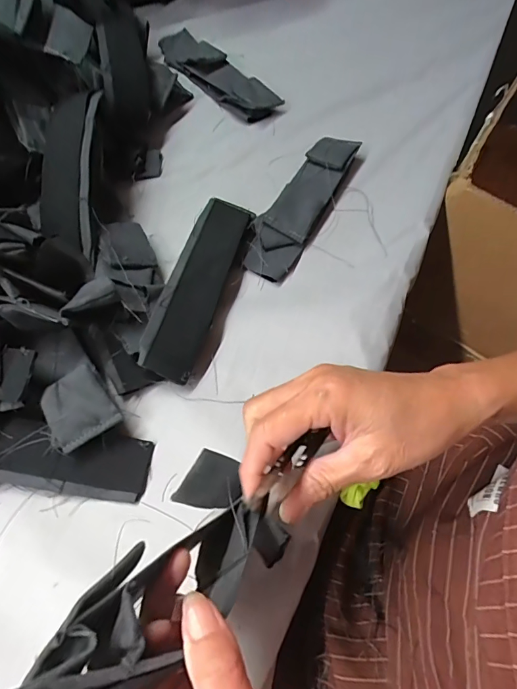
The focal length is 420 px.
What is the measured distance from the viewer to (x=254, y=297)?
1.239 feet

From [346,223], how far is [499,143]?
0.43m

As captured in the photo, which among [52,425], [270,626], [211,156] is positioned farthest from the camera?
[211,156]

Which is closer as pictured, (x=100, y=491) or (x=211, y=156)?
(x=100, y=491)

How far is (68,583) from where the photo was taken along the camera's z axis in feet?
0.89

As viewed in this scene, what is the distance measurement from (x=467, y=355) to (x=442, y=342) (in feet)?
0.12

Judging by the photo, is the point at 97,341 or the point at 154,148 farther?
the point at 154,148

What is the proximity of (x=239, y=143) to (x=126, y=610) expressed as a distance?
42.8cm

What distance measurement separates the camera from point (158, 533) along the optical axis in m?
0.29

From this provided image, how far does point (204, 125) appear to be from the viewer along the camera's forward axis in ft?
1.54

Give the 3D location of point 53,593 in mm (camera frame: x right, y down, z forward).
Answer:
(-132, 161, 270)

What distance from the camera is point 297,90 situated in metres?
0.63

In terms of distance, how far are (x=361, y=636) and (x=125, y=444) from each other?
22.2 cm

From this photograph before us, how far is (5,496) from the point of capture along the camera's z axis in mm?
295

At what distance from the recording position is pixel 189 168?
0.44m

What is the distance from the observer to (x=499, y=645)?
0.20m

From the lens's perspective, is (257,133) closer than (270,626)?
No

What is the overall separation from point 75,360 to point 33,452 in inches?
2.83

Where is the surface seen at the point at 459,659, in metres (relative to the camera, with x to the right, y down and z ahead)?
(0.119, 0.187, 0.247)

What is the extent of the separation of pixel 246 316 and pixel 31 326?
0.558 feet

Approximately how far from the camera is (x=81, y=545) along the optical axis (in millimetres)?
284

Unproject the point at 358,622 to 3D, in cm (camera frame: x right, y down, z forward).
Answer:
(7.5, 20.7, 31.1)

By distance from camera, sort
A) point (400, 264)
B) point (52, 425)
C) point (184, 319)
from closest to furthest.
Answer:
point (52, 425), point (184, 319), point (400, 264)
